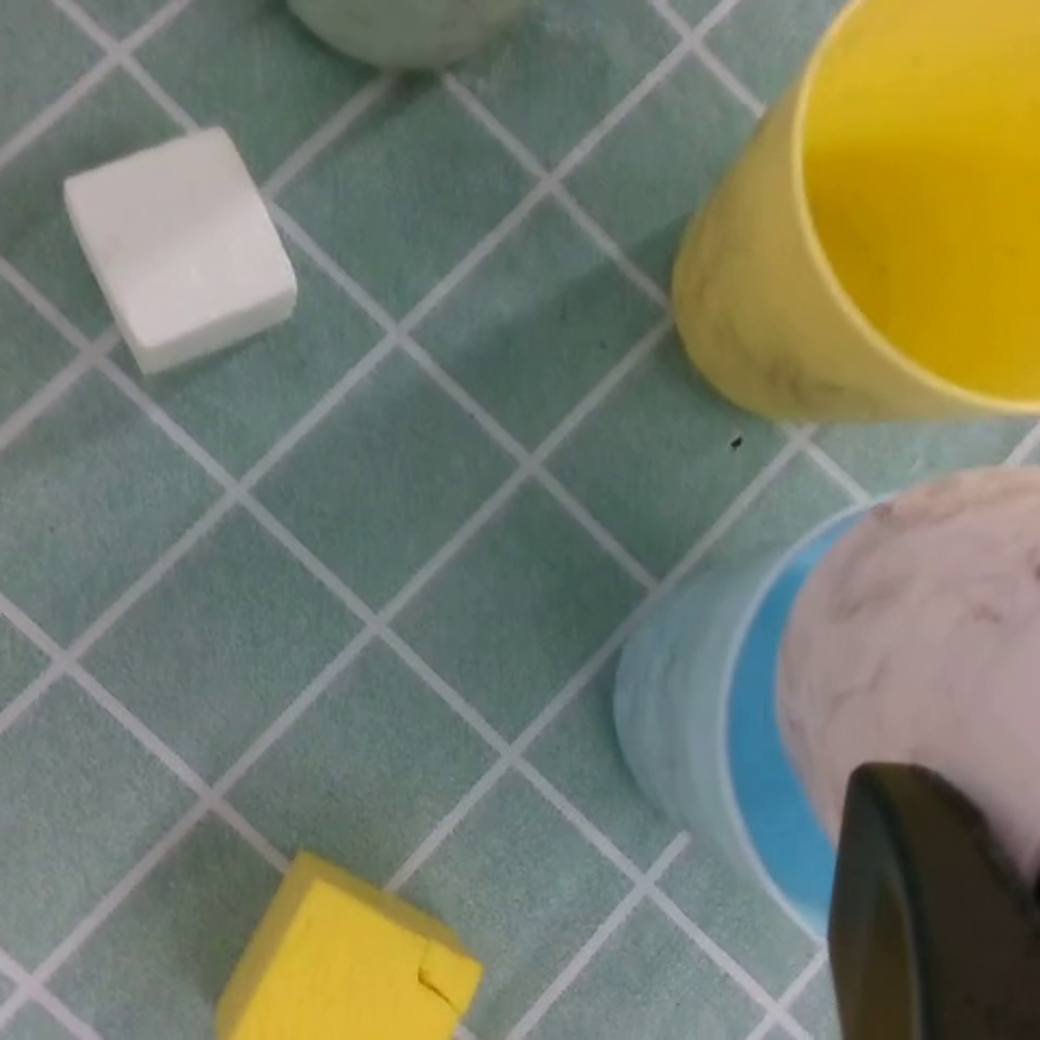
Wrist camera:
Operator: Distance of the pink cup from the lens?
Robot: 10.7 centimeters
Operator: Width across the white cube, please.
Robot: 3.5 centimeters
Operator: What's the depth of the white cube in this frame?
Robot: 25.4 centimeters
